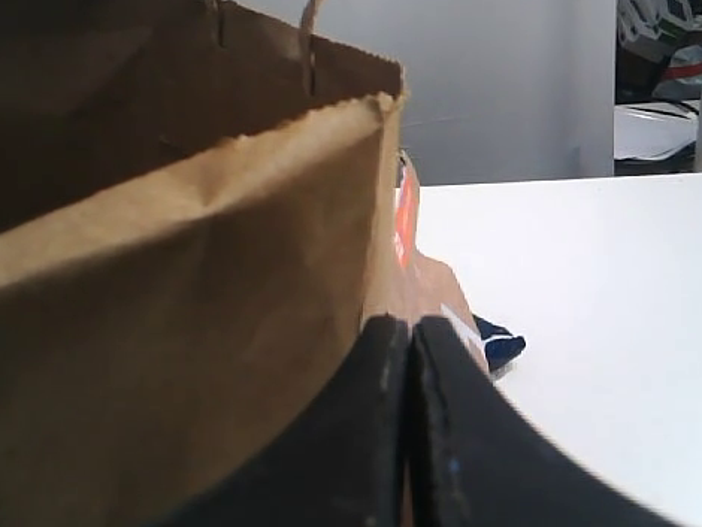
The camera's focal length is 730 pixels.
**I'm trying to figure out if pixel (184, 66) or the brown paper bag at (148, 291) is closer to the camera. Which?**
brown paper bag at (148, 291)

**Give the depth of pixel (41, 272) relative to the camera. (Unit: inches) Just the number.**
4.2

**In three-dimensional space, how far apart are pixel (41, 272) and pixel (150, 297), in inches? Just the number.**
0.7

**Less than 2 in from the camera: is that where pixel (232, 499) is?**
No

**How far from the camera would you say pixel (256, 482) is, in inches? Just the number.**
2.8

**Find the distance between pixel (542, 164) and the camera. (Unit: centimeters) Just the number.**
85.6

